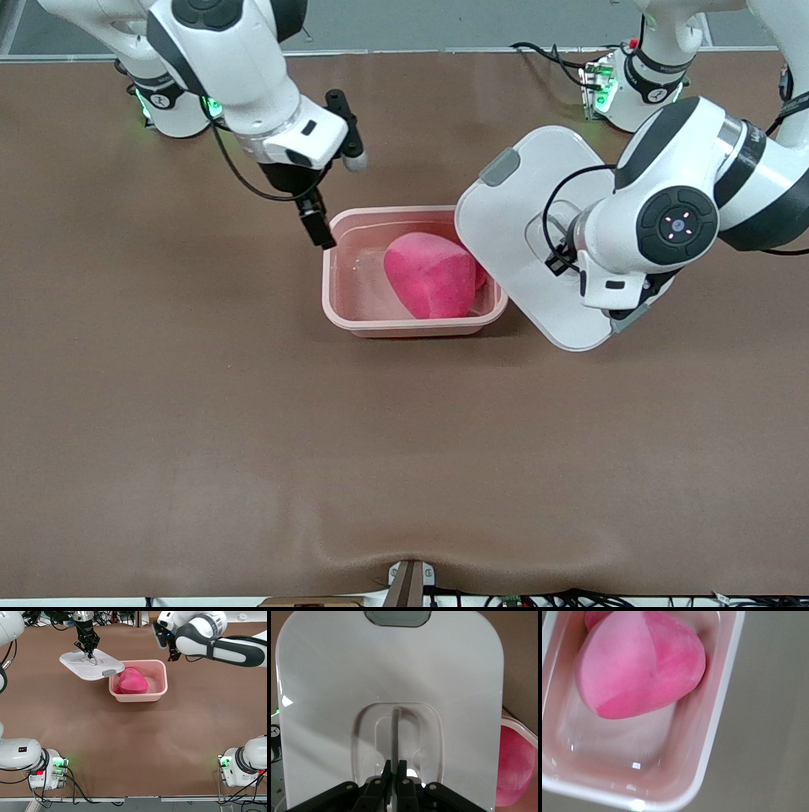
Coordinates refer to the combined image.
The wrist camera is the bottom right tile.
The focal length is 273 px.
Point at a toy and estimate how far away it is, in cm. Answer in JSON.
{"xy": [638, 663], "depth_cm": 34.2}
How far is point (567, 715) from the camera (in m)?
0.448
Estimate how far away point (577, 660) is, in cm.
37.2
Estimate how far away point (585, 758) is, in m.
0.456
